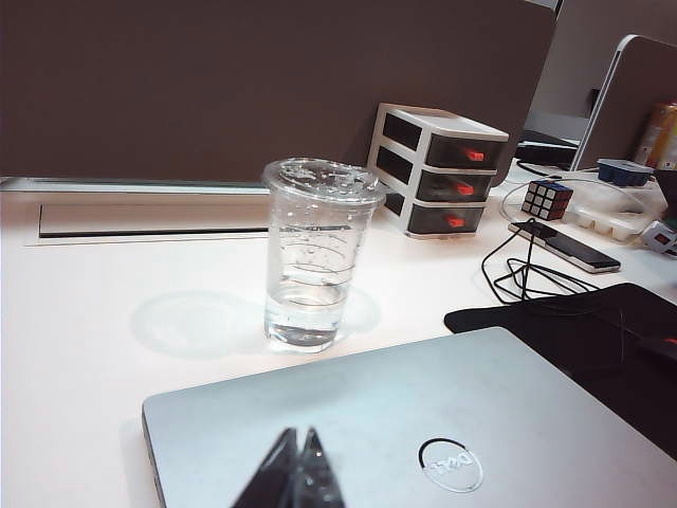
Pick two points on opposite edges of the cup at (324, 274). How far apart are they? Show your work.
Actual size ≈ 15.7 cm
Edges: (323, 159), (326, 347)
Size in pixels = √((326 − 323)² + (347 − 159)²) = 188 px
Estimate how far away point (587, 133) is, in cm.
100.0
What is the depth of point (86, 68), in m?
0.556
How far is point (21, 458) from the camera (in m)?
0.268
